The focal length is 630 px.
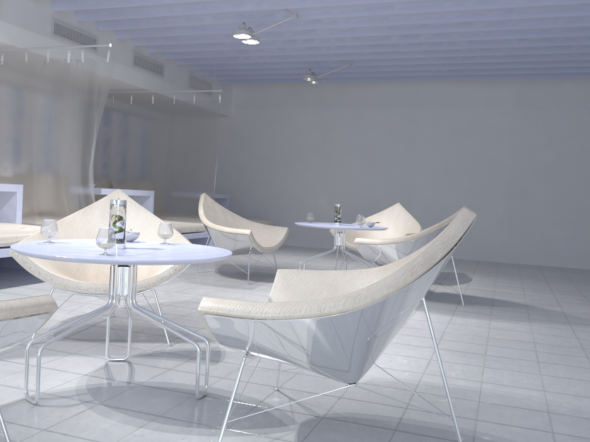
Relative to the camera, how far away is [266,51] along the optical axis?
7.53 meters

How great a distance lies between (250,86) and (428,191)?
326cm

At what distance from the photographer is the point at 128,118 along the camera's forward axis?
773 centimetres

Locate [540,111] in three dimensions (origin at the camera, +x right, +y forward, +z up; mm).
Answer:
(3330, 8637, 1486)

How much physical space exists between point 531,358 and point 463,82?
6370 mm

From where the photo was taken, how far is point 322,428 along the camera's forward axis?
6.89 feet

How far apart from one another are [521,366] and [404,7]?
3.63 metres

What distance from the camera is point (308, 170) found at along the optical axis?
969 centimetres

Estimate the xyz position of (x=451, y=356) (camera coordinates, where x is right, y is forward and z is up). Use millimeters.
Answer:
(788, 3210, -683)

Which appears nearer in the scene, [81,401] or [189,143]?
[81,401]

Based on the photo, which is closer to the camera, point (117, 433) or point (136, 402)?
point (117, 433)

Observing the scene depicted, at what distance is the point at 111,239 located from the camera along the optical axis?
2097 millimetres

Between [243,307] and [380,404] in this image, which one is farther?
[380,404]

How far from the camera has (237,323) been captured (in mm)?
1725

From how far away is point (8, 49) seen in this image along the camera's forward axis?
18.2 ft

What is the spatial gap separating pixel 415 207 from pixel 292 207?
1.87 m

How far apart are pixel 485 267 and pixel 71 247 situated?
21.2 feet

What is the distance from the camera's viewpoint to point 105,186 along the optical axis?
7841 millimetres

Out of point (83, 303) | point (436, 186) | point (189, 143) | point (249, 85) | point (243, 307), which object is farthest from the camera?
point (249, 85)

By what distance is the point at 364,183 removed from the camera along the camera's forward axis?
942 cm

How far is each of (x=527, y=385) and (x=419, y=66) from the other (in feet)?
19.4

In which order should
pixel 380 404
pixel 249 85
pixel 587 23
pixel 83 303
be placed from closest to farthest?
pixel 380 404 → pixel 83 303 → pixel 587 23 → pixel 249 85

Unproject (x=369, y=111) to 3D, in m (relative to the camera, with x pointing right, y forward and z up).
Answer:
(1.10, 9.37, 1.63)
